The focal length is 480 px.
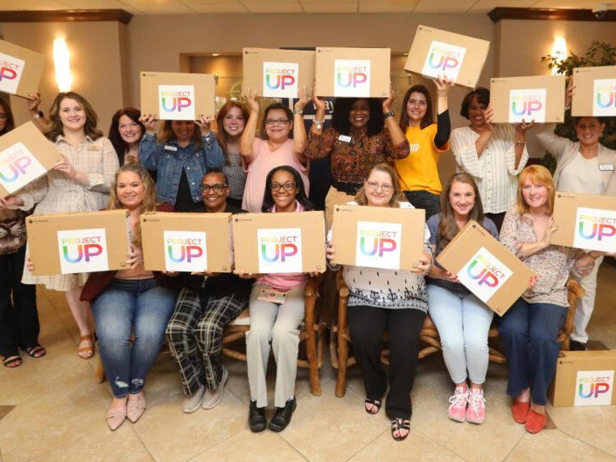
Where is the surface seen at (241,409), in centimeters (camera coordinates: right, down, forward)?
(-32, 87, 239)

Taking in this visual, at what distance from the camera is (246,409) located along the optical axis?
2.39m

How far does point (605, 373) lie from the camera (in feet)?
7.28

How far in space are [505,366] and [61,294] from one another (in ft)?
11.6

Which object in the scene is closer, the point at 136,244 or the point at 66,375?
the point at 136,244

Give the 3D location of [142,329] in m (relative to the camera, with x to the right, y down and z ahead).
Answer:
(-0.77, 0.46, 2.35)

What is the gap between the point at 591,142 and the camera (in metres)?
2.51

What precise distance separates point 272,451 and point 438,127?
182 centimetres

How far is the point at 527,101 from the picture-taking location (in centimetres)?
240

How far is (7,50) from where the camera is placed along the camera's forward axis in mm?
2582

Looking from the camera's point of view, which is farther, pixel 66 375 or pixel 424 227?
pixel 66 375

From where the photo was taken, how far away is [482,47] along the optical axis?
236cm

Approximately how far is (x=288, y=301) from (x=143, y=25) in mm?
4674

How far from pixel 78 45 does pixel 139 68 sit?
0.66 metres

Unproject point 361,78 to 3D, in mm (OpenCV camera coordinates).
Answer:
(279, -781, 2449)

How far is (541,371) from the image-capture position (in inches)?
83.3

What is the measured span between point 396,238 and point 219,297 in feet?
3.22

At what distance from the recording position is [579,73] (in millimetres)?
2351

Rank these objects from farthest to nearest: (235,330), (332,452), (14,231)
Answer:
(14,231) → (235,330) → (332,452)

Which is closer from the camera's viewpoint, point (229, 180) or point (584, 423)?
point (584, 423)

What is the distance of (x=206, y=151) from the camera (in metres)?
2.75

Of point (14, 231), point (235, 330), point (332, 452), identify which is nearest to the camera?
point (332, 452)

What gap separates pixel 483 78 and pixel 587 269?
3806 millimetres
